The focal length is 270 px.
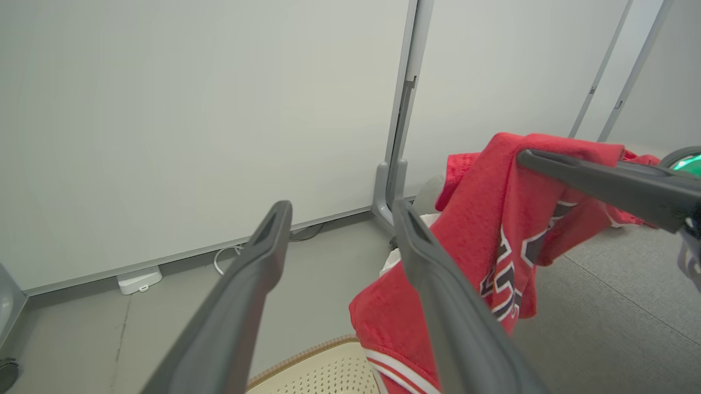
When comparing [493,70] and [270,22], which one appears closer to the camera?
[270,22]

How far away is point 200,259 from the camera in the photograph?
29.64 inches

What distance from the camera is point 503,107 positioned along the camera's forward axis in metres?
0.983

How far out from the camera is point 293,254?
799mm

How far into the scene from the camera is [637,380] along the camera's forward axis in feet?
0.938

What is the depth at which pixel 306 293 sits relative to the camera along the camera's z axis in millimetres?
684

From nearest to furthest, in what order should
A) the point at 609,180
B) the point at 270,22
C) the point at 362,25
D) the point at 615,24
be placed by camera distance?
the point at 609,180 < the point at 270,22 < the point at 362,25 < the point at 615,24

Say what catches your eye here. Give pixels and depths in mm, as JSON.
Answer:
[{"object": "jersey", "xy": [482, 219], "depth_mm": 166}]

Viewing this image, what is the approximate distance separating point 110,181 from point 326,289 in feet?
1.762

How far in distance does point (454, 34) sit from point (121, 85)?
797 mm

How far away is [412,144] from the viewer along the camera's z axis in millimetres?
872

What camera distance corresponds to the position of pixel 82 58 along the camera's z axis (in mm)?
418

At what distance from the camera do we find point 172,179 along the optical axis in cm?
57.5

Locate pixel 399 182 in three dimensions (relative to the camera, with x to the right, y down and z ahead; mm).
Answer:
(164, -24, 915)

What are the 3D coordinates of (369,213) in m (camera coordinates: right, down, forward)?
(0.069, 0.090, 1.014)

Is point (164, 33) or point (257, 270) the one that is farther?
point (164, 33)

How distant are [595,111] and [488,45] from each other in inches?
32.87

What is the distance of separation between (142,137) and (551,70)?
133.4 cm
